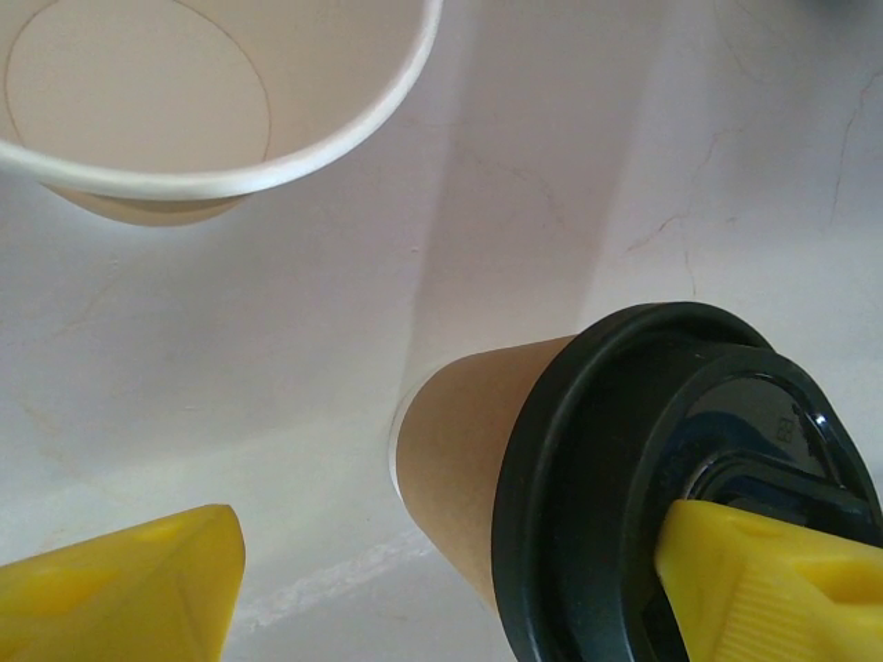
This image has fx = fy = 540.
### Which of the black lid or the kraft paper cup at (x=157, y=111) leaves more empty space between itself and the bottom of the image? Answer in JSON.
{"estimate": "the kraft paper cup"}

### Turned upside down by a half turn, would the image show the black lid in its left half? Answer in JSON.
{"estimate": "yes"}

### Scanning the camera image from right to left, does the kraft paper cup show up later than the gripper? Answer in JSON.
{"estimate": "yes"}

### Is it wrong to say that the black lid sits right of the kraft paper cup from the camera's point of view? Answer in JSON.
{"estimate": "no"}

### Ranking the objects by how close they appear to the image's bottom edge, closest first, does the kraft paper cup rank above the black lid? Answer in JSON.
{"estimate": "no"}

